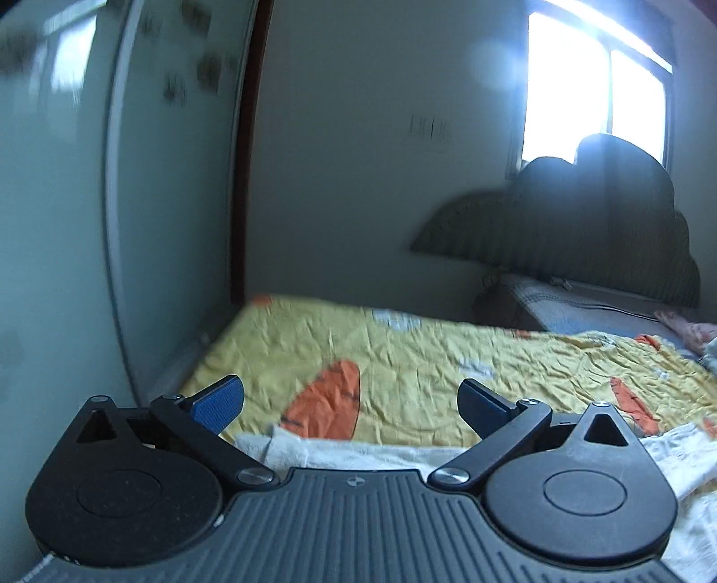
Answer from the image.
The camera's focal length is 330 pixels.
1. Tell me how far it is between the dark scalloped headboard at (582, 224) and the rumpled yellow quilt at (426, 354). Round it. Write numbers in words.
one hundred twenty-six centimetres
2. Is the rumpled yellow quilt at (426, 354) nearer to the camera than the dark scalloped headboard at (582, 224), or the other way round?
the rumpled yellow quilt
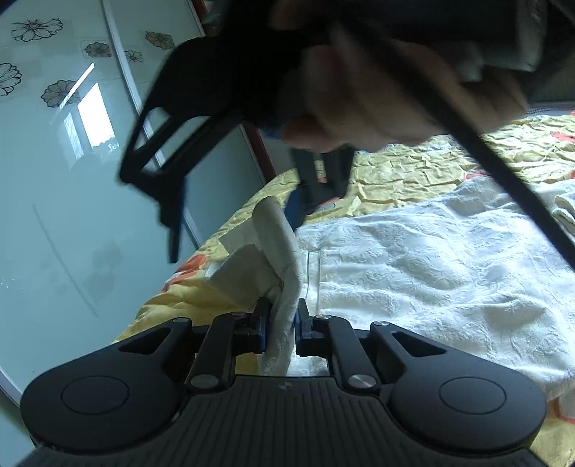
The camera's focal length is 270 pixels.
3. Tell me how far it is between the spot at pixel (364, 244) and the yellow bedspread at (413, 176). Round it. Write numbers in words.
twenty-four centimetres
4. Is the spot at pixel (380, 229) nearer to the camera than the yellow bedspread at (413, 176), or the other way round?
the spot at pixel (380, 229)
